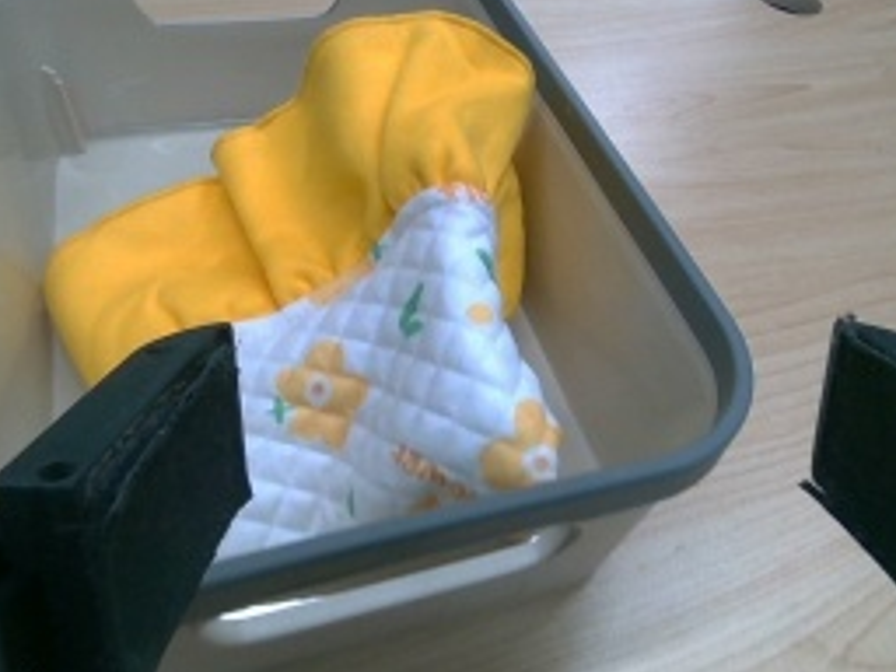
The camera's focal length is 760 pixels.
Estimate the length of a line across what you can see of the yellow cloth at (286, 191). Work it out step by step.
Actual size ≈ 14.8 cm
Edges: (91, 224), (512, 153)
Size in the image = sqrt((512 - 91)^2 + (224 - 153)^2) = 427 px
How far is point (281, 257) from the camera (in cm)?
24.5
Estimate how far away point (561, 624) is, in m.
0.232
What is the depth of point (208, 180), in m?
0.274
